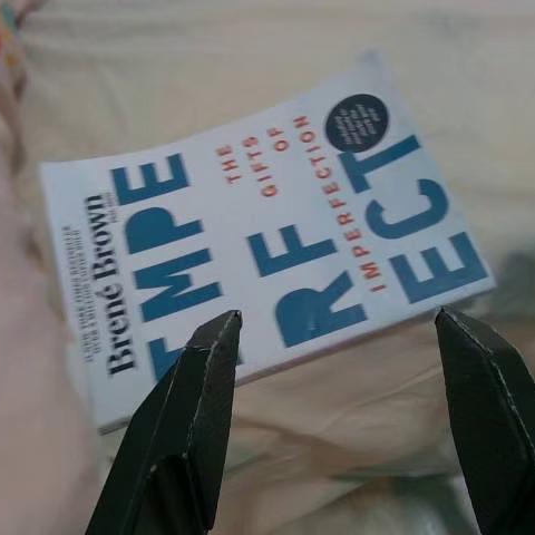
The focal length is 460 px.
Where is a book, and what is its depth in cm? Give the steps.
Pixel: (305, 214)
Edges: (63, 300), (437, 171)
Size in pixels = √((437 − 63)² + (300 − 171)²) = 396 px
Physical size ≈ 19.2 cm
Depth = focal length × physical size / size in pixels = 460 × 19.2 / 396 = 22.3 cm
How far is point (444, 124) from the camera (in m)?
0.277
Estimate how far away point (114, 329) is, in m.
0.211
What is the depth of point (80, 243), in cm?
22.8
